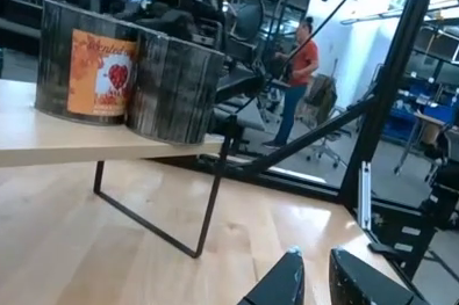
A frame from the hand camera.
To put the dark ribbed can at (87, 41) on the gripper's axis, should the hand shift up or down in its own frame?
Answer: Up.
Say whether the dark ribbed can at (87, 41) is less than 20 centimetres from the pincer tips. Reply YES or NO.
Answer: NO.
